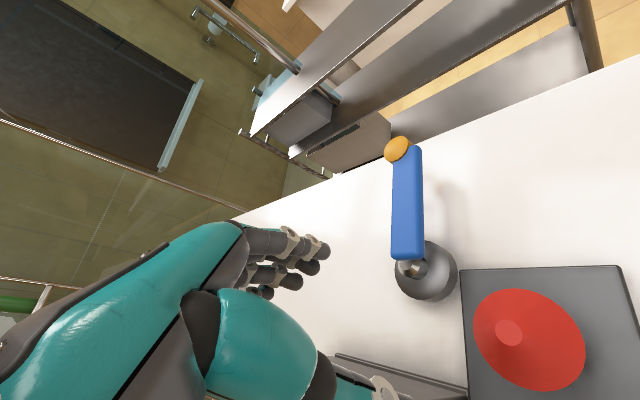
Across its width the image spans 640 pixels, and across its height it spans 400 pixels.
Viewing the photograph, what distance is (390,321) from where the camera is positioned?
0.338m

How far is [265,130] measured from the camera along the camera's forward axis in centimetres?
101.9

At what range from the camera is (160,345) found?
0.139 ft

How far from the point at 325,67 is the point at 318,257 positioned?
684mm

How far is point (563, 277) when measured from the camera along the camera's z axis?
0.734ft

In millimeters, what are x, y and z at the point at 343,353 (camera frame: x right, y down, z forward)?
(33, 216, 374)

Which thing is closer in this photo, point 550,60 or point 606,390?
point 606,390

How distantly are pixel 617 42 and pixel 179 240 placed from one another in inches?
62.60

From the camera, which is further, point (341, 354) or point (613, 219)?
point (341, 354)

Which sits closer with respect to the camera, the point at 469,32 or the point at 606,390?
the point at 606,390

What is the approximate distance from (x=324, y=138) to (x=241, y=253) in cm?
88.8

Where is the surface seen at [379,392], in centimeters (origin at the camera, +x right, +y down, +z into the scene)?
(1.6, 5.1, 7.0)

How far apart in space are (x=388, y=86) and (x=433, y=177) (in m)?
0.496

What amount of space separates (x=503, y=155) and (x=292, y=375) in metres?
0.347

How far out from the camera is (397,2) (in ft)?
1.795

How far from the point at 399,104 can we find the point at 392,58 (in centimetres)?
105.1

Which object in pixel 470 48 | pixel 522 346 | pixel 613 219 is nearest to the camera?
pixel 522 346

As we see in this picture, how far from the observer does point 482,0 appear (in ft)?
2.021

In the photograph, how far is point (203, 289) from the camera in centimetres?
6.0

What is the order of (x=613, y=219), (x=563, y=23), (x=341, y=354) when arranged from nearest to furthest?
(x=613, y=219)
(x=341, y=354)
(x=563, y=23)

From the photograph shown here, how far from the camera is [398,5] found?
21.26 inches

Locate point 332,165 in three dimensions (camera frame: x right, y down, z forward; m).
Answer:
(0.055, -0.152, 1.167)

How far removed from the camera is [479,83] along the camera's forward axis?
84.5cm
